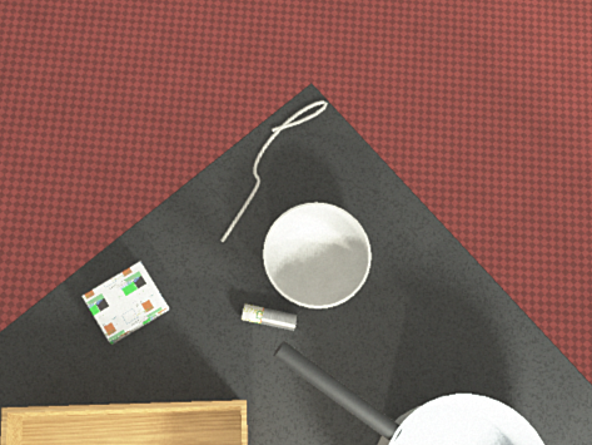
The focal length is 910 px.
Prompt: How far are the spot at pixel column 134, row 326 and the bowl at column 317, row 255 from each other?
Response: 10.2 inches

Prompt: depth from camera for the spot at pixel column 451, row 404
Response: 45.8 inches

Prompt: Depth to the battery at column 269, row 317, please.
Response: 46.2 inches

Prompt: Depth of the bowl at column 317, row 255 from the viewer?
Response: 47.8 inches

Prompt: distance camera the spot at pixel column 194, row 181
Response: 48.6 inches

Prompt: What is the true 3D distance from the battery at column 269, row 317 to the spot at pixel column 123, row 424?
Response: 9.0 inches

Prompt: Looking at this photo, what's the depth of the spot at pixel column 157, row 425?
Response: 45.1 inches

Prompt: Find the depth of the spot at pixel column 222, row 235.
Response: 47.9 inches

